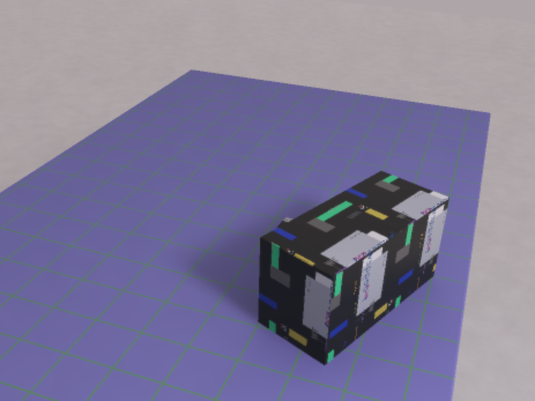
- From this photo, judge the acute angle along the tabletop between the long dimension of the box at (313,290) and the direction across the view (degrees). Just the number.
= 47
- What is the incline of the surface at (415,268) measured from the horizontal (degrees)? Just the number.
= 90
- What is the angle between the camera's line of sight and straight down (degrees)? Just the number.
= 60
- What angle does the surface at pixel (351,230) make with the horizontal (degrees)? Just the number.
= 0
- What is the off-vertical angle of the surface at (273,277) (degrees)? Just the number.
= 0
